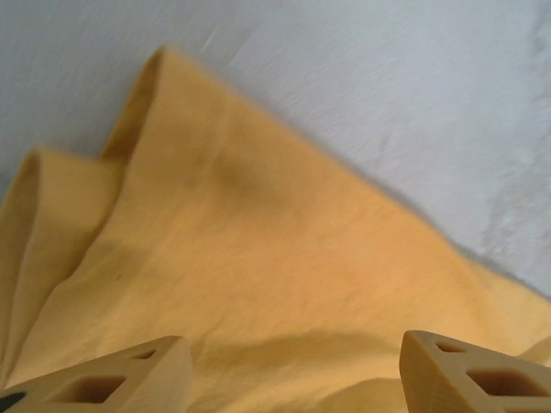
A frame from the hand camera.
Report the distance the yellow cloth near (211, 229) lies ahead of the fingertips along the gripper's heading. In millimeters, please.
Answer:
35 millimeters
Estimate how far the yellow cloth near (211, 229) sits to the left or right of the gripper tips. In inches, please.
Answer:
left 1 inch
